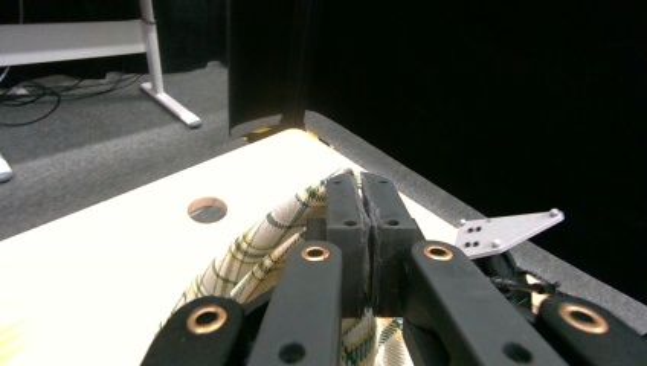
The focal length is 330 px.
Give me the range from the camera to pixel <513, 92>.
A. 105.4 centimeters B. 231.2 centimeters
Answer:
A
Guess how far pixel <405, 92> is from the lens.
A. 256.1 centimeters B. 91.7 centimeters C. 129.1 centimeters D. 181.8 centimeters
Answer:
C
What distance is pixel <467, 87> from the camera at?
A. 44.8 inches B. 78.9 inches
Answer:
A
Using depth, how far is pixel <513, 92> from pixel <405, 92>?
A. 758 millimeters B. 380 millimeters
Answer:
B
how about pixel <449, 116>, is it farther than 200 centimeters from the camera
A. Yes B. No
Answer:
B
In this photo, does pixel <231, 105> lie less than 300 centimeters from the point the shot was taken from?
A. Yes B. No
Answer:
A
